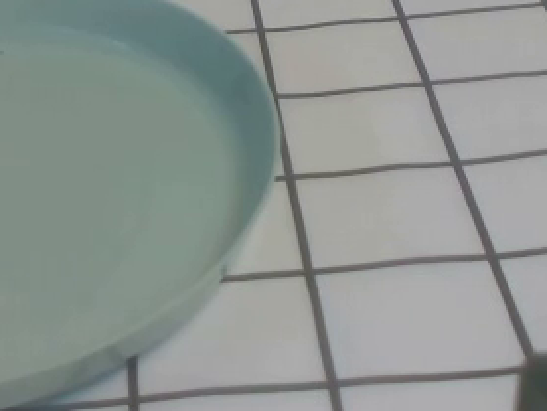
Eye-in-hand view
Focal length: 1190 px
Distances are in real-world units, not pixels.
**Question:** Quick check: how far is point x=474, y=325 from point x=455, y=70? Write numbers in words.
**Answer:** eleven centimetres

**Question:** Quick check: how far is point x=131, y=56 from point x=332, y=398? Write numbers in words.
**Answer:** sixteen centimetres

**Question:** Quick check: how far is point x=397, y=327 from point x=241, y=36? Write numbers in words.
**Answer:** fourteen centimetres

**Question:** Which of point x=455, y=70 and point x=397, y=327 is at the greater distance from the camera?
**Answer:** point x=455, y=70

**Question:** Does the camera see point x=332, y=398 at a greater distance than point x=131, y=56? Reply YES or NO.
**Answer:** NO

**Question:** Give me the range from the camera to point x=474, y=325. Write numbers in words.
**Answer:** thirty-one centimetres

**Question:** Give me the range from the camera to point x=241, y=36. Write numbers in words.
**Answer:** forty-two centimetres

